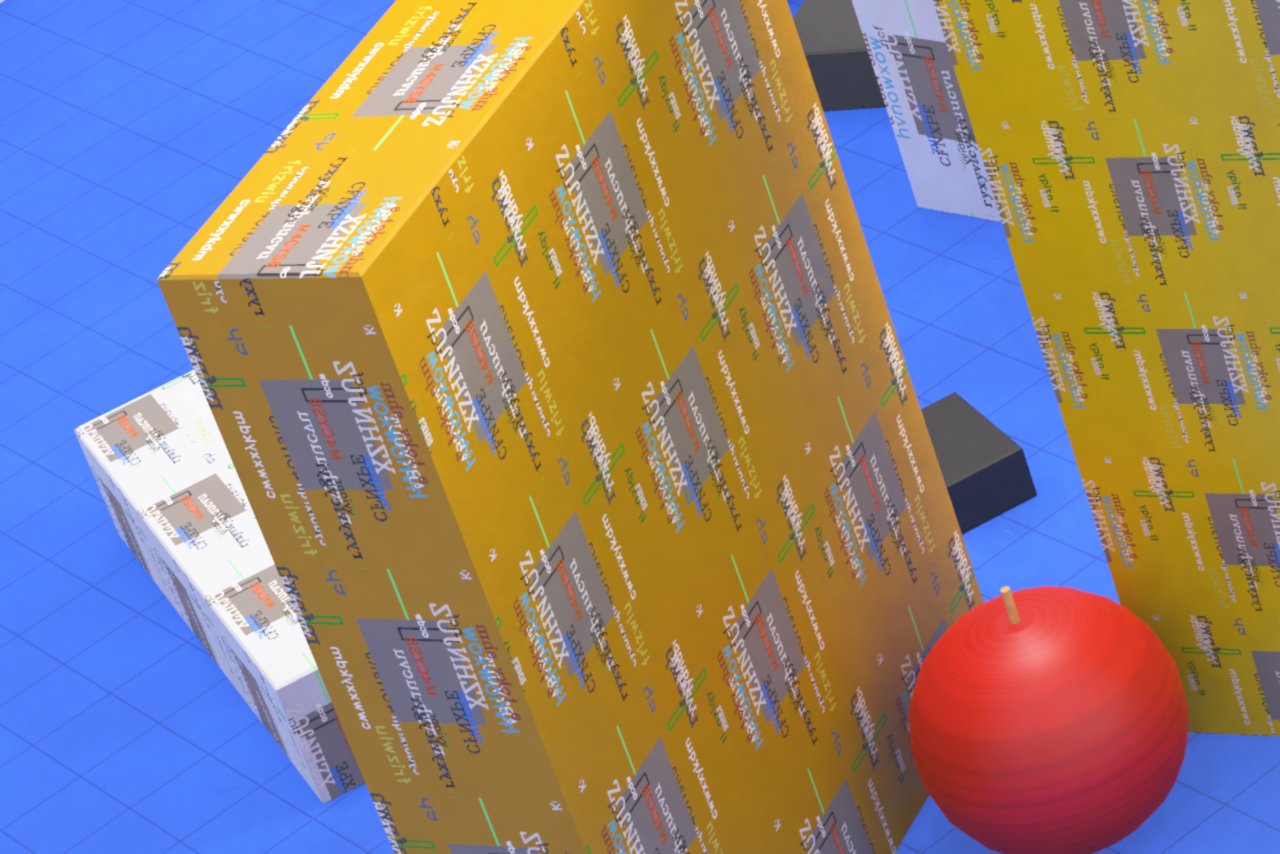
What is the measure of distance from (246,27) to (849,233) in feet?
2.025

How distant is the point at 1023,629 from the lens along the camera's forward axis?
1272 mm

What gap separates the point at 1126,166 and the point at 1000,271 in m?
0.336

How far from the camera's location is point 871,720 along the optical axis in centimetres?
131.0

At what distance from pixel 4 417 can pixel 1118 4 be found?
59.0 centimetres

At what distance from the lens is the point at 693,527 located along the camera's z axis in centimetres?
123.0

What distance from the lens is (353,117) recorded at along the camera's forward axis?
1168mm

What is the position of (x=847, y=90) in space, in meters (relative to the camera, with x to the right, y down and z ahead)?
(0.069, -0.112, 1.670)

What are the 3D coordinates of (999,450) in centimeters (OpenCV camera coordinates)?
(10.3, 0.7, 143.8)

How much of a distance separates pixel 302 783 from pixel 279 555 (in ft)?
0.908

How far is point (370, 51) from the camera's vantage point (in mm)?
1195

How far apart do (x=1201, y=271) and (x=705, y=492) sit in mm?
134

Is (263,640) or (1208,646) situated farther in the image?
(263,640)

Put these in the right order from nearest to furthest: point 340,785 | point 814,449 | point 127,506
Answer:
point 814,449, point 340,785, point 127,506

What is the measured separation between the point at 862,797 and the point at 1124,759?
0.258ft

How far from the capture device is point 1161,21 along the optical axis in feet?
3.907

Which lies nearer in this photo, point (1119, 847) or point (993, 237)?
point (1119, 847)

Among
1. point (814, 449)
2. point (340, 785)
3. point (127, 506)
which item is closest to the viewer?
point (814, 449)

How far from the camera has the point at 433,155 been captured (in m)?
1.140

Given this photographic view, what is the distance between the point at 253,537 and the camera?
1.475m

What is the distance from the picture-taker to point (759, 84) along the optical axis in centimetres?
125.8

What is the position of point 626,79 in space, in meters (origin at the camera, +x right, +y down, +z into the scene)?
(-0.003, -0.083, 1.201)
